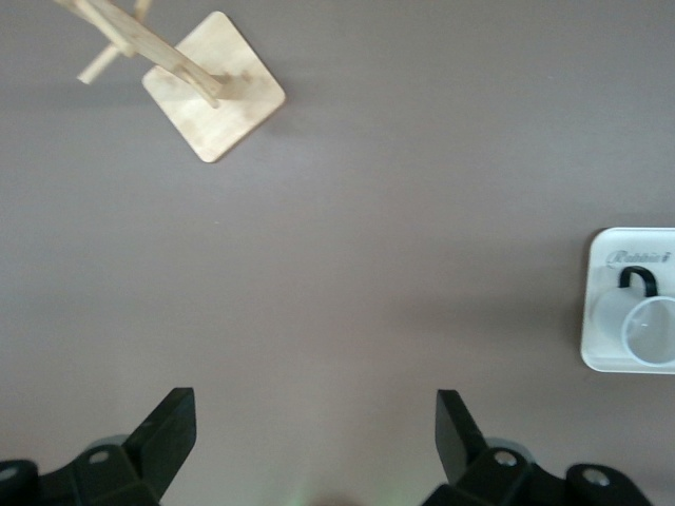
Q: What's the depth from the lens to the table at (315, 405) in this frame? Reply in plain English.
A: From the viewpoint of this photo, the table at (315, 405) is 26.5 in away.
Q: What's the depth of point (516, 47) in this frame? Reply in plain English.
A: From the viewpoint of this photo, point (516, 47) is 22.6 in away.
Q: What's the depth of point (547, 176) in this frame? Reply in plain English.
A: From the viewpoint of this photo, point (547, 176) is 23.5 in away.
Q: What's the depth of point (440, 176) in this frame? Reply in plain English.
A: From the viewpoint of this photo, point (440, 176) is 23.9 in away.
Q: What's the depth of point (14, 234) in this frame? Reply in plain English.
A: From the viewpoint of this photo, point (14, 234) is 26.4 in away.
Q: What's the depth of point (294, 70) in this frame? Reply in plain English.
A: From the viewpoint of this photo, point (294, 70) is 23.7 in away.
